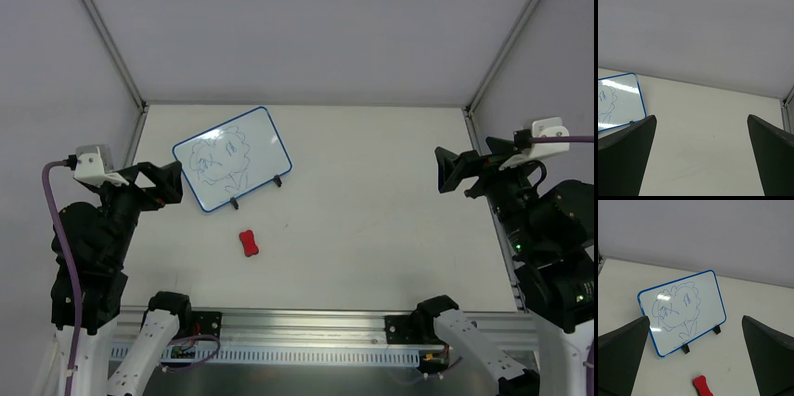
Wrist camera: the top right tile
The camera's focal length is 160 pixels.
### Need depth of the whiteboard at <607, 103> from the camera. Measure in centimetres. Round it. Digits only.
67

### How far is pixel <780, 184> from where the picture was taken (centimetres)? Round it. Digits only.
9

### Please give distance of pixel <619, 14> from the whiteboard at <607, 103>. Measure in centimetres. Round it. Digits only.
41

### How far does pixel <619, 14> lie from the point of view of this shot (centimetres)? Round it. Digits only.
74

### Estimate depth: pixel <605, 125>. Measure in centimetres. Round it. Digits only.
66

